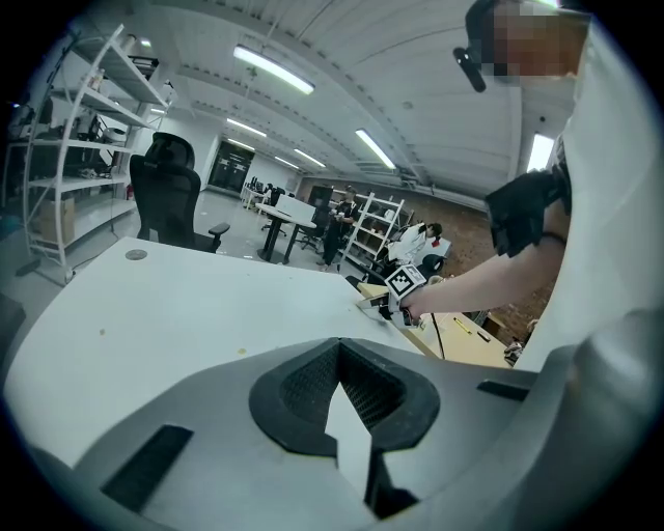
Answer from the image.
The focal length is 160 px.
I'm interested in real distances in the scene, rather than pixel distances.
How far is the spot at (442, 272) from the spot at (238, 233)? -> 13.9 ft
How far is the spot at (283, 185) located from the spot at (443, 269)? -> 18.4 ft
The spot at (304, 144) is less than 6.5 ft from camera, true? (yes/no) -> no
The spot at (443, 269) — depth? -> 9.8 ft
I'd like the distance from the camera to the spot at (359, 187). -> 16.9 ft
distance from camera to the spot at (442, 272)? -> 9.8 ft
Length of the straight line joining the spot at (359, 187) and the spot at (414, 145)? -> 9.6 ft
